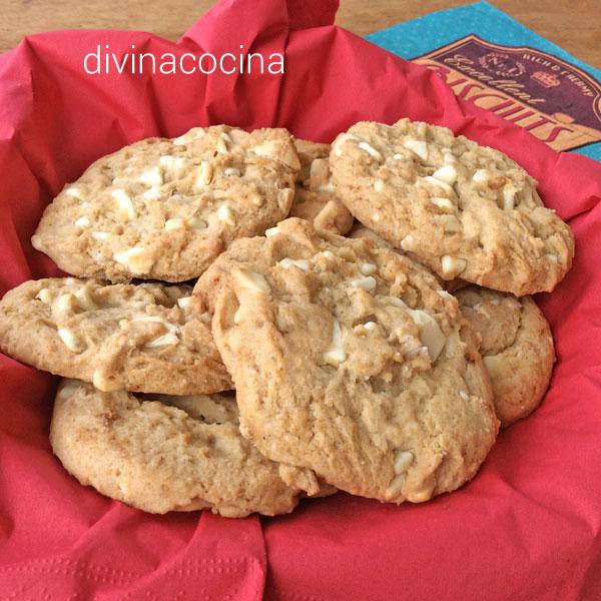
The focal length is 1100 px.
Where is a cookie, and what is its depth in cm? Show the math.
Pixel: (351, 363)
Opposite edges: (227, 251), (474, 474)
Span in the image = sqrt((474 - 227)^2 + (474 - 251)^2) = 333 px
Physical span: about 7.9 cm
Distance from the camera = focal length * physical span / span in the image = 1100 * 7.9 / 333 = 26.1 cm
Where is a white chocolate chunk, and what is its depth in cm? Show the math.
Pixel: (429, 332)
Opposite edges: (417, 310), (439, 354)
Span in the image = sqrt((439 - 417)^2 + (354 - 310)^2) = 49 px
Physical span: about 1.2 cm
Distance from the camera = focal length * physical span / span in the image = 1100 * 1.2 / 49 = 26.9 cm
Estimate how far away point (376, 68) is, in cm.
35.7
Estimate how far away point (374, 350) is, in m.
0.260
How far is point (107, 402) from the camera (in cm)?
26.6
